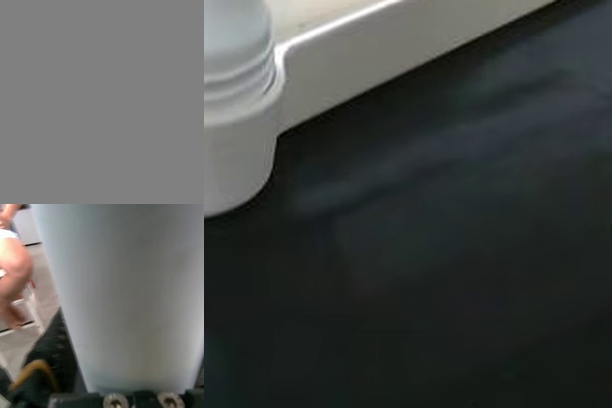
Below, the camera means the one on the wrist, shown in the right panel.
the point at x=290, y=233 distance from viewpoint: 21.2 centimetres
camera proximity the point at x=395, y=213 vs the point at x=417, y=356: The point at x=417, y=356
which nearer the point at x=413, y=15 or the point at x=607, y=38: The point at x=413, y=15
